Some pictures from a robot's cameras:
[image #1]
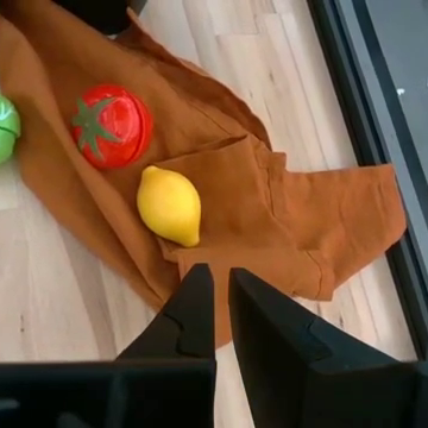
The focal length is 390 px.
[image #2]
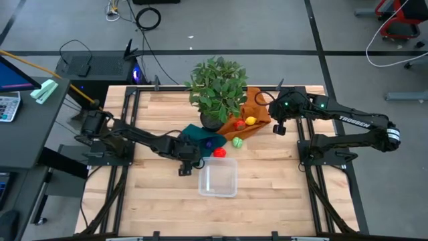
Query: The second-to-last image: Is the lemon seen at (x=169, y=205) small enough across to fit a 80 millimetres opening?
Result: Yes
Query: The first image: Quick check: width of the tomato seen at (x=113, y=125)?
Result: Around 51 millimetres
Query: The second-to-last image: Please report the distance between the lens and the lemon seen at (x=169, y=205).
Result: Around 259 millimetres
